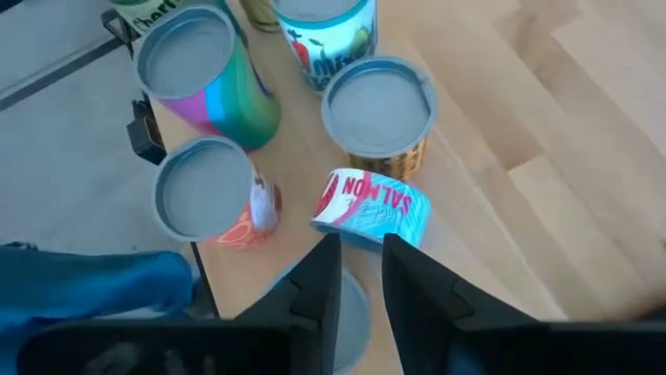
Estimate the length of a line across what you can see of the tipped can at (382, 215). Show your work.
Actual span ≈ 6.0 cm
Edge pixels: (322, 195), (424, 229)
Apparent span = √((424 - 322)² + (229 - 195)²) = 108 px
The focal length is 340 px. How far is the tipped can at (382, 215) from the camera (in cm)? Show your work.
Distance from the camera = focal length × actual span / apparent span = 340 × 6.0 / 108 = 18.9 cm
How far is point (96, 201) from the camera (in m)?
1.317
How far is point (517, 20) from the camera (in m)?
0.417
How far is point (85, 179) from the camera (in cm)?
135.4
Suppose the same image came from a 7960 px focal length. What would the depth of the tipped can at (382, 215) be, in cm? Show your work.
Distance from the camera = focal length × actual span / apparent span = 7960 × 6.0 / 108 = 442.2 cm
